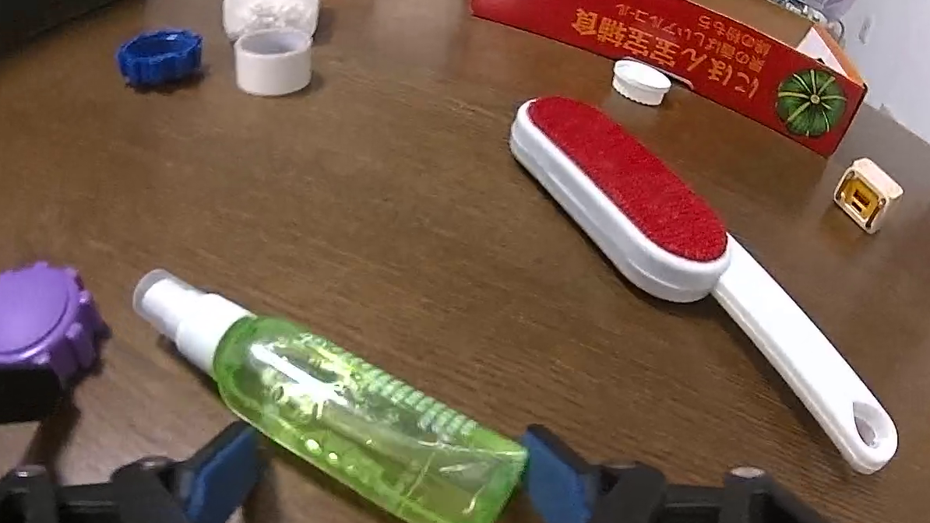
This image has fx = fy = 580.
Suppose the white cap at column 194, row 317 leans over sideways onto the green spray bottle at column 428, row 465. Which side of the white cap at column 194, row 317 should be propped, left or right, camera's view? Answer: right
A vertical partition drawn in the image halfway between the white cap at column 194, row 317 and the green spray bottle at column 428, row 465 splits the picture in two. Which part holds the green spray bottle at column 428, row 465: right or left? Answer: right
